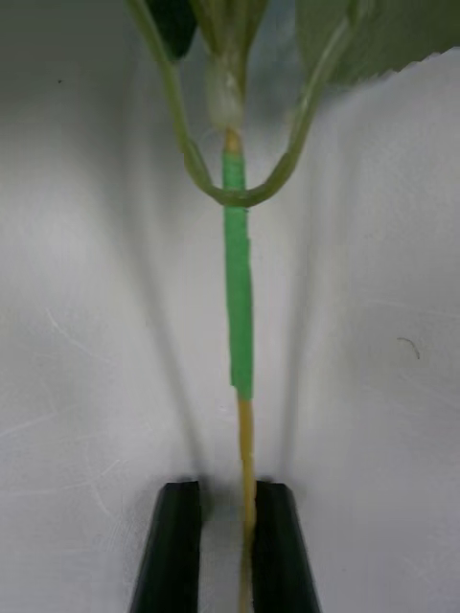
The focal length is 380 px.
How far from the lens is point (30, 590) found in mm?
110

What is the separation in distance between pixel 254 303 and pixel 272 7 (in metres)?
0.069

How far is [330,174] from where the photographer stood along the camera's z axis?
0.093m

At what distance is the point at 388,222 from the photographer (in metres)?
0.094

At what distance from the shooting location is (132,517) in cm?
10.6

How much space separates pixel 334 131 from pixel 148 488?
0.106m

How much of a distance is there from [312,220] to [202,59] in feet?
0.150

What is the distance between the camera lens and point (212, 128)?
0.090m

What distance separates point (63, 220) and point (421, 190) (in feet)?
0.296

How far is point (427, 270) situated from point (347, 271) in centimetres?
2.1

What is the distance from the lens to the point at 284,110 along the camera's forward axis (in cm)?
9.1

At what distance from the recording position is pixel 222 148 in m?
0.088

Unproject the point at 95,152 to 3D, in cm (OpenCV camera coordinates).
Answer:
(-3.3, -3.8, 9.3)

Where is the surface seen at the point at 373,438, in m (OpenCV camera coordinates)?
(0.039, 0.036, 0.102)

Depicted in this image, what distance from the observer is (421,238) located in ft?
0.310

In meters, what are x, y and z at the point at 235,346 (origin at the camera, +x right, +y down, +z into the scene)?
(0.002, 0.010, 0.099)

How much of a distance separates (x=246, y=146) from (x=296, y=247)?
2.8 centimetres

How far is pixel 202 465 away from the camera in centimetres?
10.3
